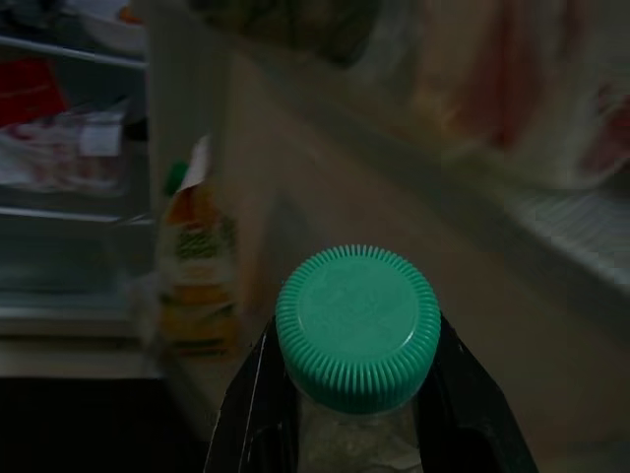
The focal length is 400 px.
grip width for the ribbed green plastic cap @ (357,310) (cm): 3.0
